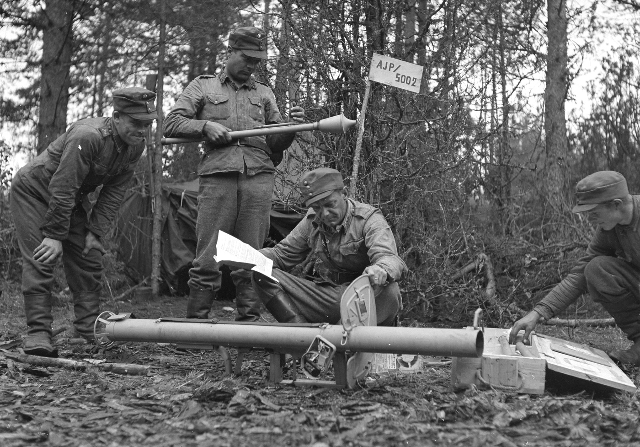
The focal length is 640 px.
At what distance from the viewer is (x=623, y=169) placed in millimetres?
9859

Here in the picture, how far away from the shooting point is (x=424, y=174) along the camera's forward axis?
6160 mm

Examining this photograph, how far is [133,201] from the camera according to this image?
30.4 ft

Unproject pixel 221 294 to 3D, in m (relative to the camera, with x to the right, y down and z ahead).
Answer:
(-1.25, 0.90, 8.20)

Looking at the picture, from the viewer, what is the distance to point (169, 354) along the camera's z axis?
4.70m

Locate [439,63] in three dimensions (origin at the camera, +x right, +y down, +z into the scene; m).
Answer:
(1.16, -1.55, 6.22)

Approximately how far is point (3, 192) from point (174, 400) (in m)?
7.45

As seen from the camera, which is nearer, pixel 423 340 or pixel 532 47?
pixel 423 340

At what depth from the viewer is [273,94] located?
5328 mm

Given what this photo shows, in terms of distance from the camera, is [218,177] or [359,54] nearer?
[218,177]

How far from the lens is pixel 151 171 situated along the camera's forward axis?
859cm

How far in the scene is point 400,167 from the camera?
5992 mm

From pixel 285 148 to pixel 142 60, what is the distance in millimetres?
5562

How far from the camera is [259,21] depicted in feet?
24.3

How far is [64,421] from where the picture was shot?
9.97 ft

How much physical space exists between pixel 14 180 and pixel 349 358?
9.29 ft

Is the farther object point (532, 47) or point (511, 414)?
point (532, 47)

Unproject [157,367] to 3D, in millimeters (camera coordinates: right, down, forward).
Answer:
(-1059, 938, 4195)

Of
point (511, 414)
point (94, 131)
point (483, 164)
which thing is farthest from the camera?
point (483, 164)

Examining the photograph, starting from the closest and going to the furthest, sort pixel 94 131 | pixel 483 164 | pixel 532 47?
pixel 94 131 < pixel 483 164 < pixel 532 47

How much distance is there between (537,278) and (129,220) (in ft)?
18.5

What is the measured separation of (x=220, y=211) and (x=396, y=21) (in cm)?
285

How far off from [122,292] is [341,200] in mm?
5589
